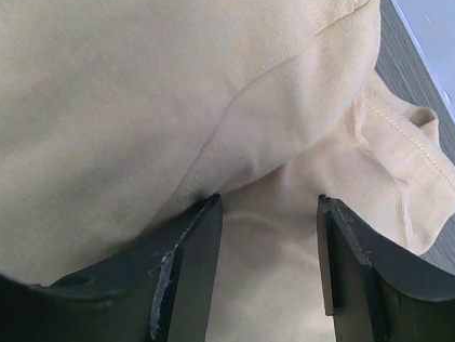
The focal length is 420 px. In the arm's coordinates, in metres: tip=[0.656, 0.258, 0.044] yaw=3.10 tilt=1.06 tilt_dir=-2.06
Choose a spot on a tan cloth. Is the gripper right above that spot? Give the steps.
Tan cloth: pixel (139, 56)
Going straight down, the gripper lands at: (238, 206)
Error right in the picture ≈ -0.045 m
Error up in the picture ≈ 0.047 m
Picture right, in the arm's axes = (cos(yaw), sin(yaw)) = (cos(3.10), sin(3.10)) = (-0.999, 0.042)
Picture up, in the arm's axes = (-sin(yaw), cos(yaw)) = (-0.042, -0.999)
Move = error right * picture right + error up * picture up = -0.045 * (-0.999, 0.042) + 0.047 * (-0.042, -0.999) = (0.043, -0.049) m
New position = tip + move = (0.656, 0.258) + (0.043, -0.049) = (0.699, 0.209) m
Length of the move = sqrt(0.043^2 + (-0.049)^2) = 0.065 m
Lined up (within 0.02 m)? 0.065 >= 0.02, so no
